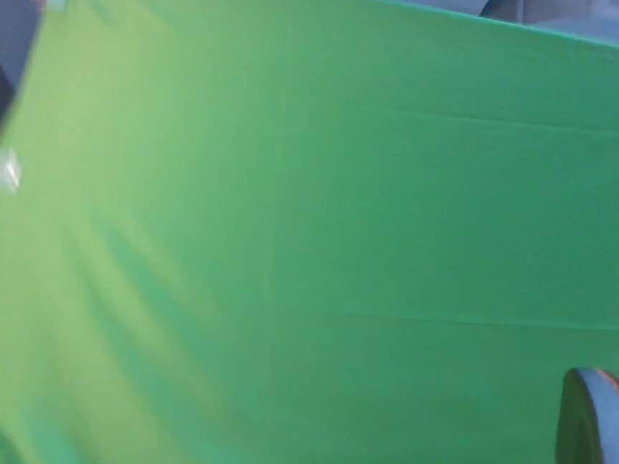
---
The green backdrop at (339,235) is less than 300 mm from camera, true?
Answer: No.
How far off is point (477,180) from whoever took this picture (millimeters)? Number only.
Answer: 779
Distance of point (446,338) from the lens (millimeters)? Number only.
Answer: 717
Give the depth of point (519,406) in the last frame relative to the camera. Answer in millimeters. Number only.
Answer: 703
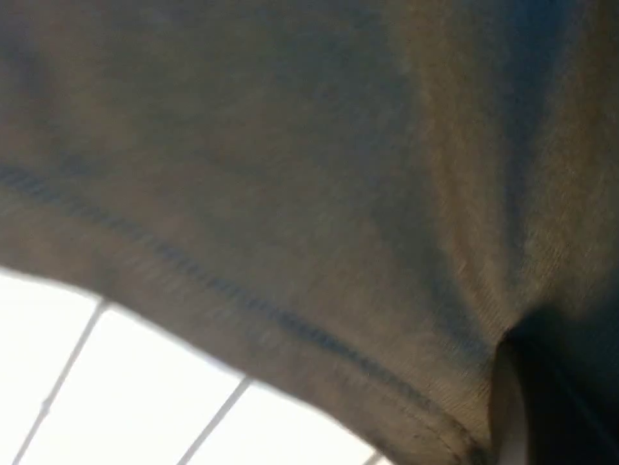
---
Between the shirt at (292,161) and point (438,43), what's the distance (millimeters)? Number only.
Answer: 35
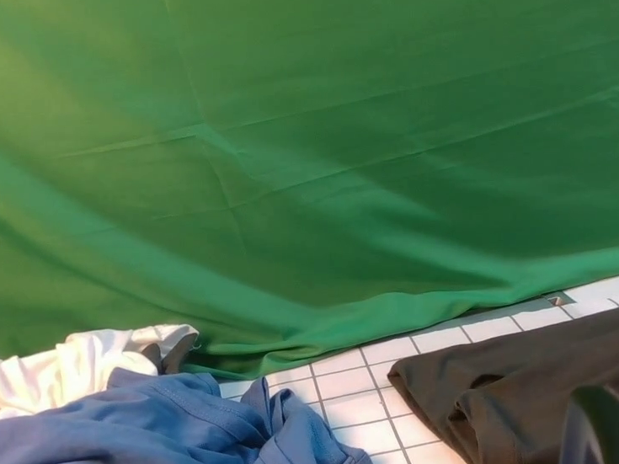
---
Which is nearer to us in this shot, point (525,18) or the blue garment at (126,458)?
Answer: blue garment at (126,458)
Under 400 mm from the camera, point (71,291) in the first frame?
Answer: No.
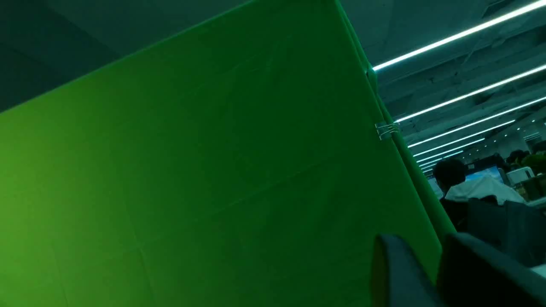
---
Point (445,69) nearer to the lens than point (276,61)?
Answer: No.
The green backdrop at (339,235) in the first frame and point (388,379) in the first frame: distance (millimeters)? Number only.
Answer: 172
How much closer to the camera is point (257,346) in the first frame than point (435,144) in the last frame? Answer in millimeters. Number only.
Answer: 5710
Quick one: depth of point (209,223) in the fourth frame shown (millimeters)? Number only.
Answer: 760
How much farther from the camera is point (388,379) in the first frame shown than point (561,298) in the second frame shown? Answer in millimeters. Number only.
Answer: 585
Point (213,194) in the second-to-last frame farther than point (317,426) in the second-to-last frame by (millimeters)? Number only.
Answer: 118
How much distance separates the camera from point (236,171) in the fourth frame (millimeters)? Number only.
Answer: 768
